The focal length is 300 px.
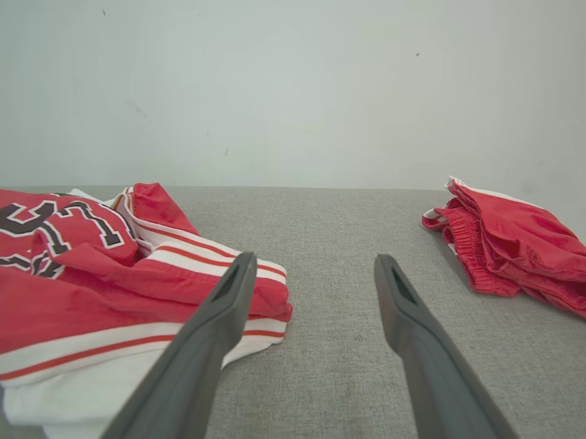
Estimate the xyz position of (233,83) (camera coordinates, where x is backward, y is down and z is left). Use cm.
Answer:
(-58.1, -25.8, 11.2)

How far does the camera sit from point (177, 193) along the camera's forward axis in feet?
1.390

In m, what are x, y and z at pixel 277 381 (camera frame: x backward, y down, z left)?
(-0.185, 0.099, 0.009)

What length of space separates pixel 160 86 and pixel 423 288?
0.582 m

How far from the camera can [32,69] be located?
0.571 meters

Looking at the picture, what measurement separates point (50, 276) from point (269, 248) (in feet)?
0.528

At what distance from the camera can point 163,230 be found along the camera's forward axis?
235 mm

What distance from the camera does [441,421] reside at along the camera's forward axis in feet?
0.182

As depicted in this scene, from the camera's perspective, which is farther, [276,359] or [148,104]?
[148,104]

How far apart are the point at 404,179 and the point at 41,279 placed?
0.647 m

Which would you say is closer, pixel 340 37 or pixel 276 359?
pixel 276 359

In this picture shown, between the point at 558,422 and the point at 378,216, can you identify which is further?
the point at 378,216

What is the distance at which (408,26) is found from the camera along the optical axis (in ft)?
1.723

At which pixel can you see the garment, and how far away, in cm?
[63, 274], 18.9 cm

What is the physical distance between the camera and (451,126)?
610 mm

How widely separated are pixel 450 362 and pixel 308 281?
19.3cm

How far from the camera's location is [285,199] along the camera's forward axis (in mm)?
400

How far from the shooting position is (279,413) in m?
0.170
